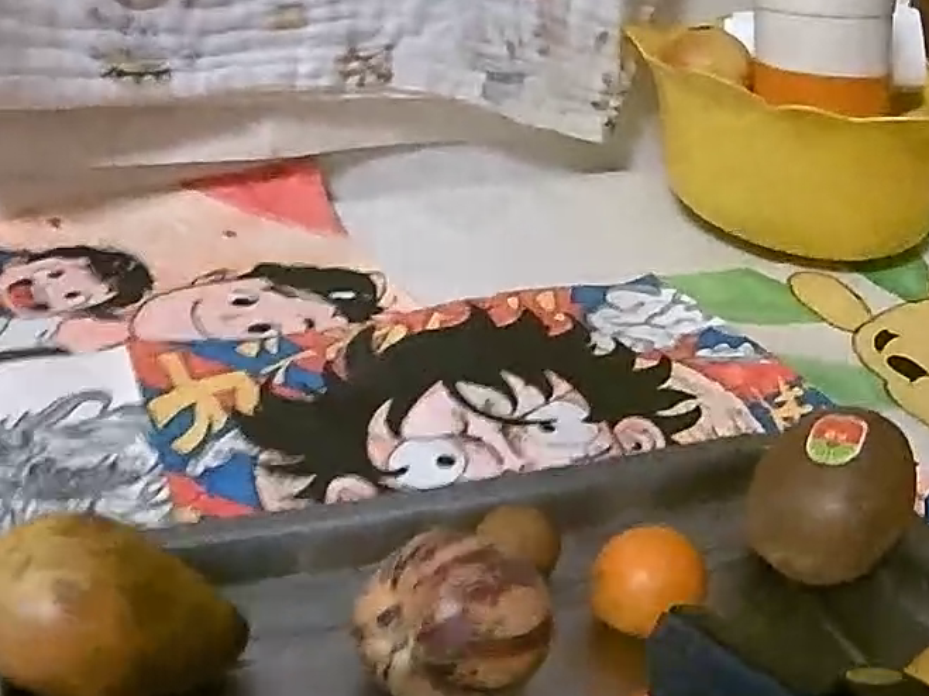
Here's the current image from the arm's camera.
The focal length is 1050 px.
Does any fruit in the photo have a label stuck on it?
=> Yes, the brown oval fruit on the right has a red and green sticker.
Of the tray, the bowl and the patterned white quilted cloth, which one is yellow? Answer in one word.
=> Bowl
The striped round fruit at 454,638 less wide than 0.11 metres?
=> yes
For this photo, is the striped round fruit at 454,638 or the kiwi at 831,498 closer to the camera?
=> striped round fruit
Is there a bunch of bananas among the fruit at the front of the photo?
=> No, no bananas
